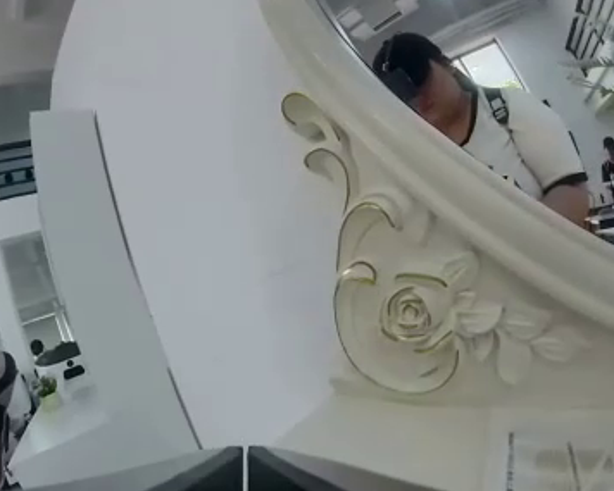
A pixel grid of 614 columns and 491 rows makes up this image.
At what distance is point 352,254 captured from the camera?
0.248 metres

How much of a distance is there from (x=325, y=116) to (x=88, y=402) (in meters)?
1.227

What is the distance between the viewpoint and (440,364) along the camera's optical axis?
0.201 metres

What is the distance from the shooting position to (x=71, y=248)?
1.978 feet

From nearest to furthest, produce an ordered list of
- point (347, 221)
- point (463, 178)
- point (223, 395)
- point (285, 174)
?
point (463, 178) → point (347, 221) → point (285, 174) → point (223, 395)

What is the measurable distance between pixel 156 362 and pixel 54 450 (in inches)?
16.71

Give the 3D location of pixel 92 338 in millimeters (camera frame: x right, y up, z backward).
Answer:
(-622, -243, -562)

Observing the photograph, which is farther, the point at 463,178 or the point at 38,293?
the point at 38,293

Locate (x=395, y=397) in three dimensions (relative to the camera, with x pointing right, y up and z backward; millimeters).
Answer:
(91, -137, -221)

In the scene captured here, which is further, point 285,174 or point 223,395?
point 223,395

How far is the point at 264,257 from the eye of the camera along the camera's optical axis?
369mm

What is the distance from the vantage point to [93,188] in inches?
28.16

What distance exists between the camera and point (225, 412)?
0.513m

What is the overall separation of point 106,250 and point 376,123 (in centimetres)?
83.5

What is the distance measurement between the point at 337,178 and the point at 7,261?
327.9 cm

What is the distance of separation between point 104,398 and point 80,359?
1226mm

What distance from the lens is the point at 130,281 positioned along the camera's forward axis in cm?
71.4

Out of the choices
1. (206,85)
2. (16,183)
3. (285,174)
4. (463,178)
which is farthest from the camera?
(16,183)

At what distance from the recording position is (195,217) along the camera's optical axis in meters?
0.466

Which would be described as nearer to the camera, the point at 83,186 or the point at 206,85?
the point at 206,85

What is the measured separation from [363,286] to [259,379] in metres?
0.291

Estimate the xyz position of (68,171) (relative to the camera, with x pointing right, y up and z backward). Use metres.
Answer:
(-0.756, 0.303, -0.662)

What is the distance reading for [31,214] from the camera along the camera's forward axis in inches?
69.96
